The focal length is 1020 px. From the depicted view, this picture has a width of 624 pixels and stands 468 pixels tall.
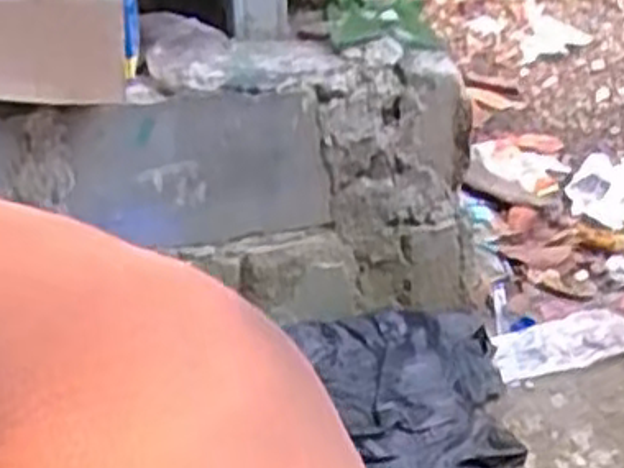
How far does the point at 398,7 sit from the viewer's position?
156.1 centimetres

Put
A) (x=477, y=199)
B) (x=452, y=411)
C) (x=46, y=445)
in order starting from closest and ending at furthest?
(x=46, y=445) < (x=452, y=411) < (x=477, y=199)

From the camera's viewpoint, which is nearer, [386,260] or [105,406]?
[105,406]

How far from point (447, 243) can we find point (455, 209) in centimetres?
5.2

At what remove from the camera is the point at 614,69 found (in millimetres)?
2261

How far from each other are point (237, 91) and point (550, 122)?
3.071ft

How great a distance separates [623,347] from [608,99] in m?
0.855

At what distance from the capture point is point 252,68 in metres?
1.319

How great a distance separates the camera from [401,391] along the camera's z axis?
1.290 meters

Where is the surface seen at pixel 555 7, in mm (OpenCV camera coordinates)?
(618, -575, 2560)

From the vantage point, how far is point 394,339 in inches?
55.17

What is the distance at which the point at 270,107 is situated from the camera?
1.329m

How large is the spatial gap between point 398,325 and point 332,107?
31.7cm

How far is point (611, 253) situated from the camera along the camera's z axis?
5.412 ft

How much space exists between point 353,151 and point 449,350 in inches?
11.71

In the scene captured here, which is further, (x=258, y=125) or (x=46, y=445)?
(x=258, y=125)

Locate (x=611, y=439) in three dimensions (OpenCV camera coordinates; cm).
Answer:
(37.6, 25.8, 126.1)

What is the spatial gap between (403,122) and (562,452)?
1.586 feet

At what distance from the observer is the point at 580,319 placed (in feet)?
4.852

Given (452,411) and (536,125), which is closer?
(452,411)

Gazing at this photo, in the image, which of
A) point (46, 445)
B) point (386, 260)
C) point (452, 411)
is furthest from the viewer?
point (386, 260)

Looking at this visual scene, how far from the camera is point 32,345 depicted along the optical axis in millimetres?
171

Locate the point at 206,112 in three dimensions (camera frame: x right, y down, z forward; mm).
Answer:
(-131, -150, 1279)
